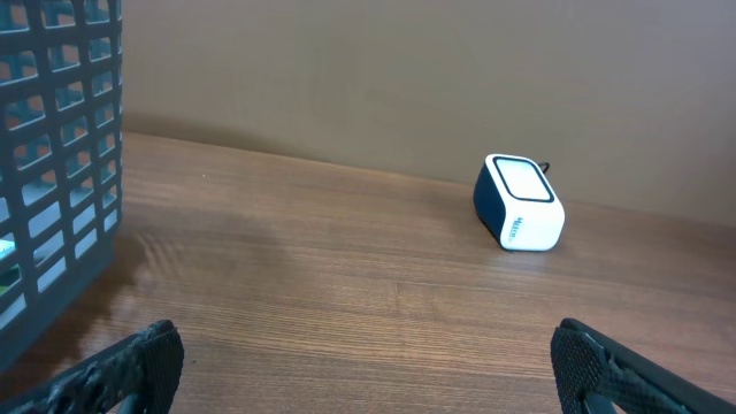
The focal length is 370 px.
[INFO] pixel (413, 94) rearward offset from pixel (317, 352): 27.6 centimeters
[INFO] point-to-point distance pixel (263, 369)–pixel (317, 352): 4.3 centimeters
[INFO] estimated depth of pixel (580, 375): 8.3 centimeters
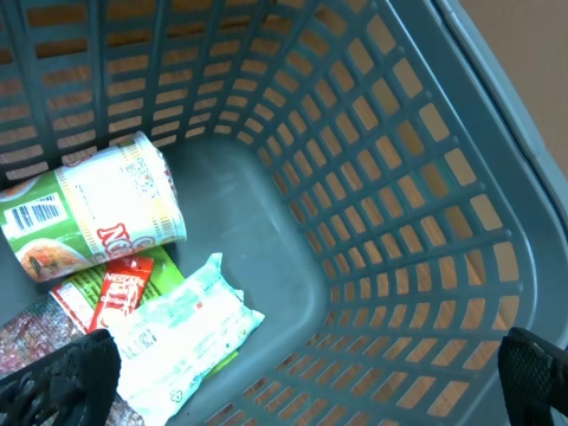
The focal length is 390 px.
[INFO] pixel (457, 56) rearward offset from pixel (49, 360): 12.1 centimeters
[INFO] point-to-point distance pixel (457, 56)–pixel (548, 68): 27.4 centimeters
[INFO] estimated depth of pixel (548, 68): 38.7 centimeters
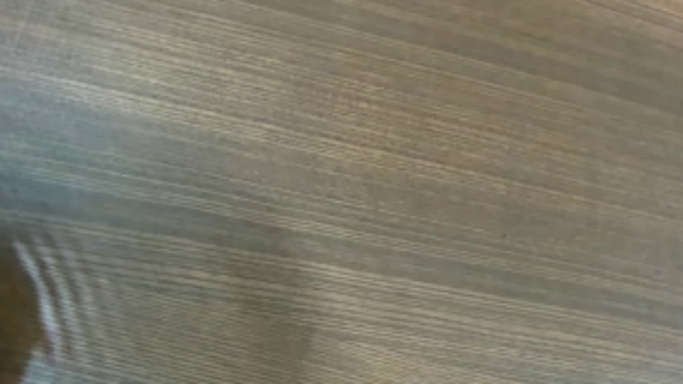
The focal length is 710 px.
[INFO] pixel (271, 173) rearward offset from pixel (60, 356): 4.8 centimeters
[INFO] point-to-point distance pixel (271, 173)–pixel (640, 70): 24.6 centimeters
[INFO] estimated depth of pixel (498, 62): 42.1 centimeters
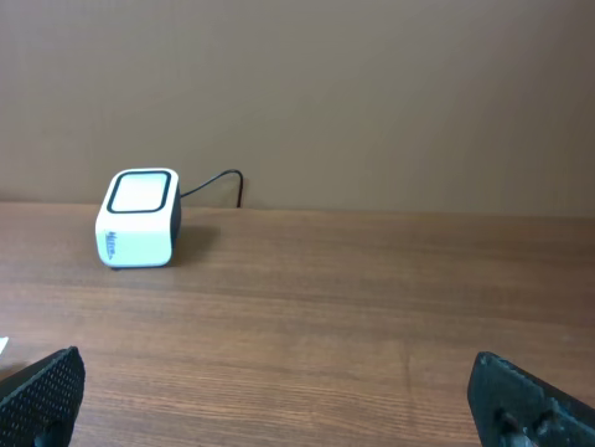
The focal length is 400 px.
[INFO] pixel (210, 88) rearward offset from pixel (103, 325): 18.2 centimeters
[INFO] point-to-point distance pixel (520, 27)–pixel (300, 129): 30.1 centimeters
[INFO] estimated depth of pixel (500, 29): 51.0 centimeters
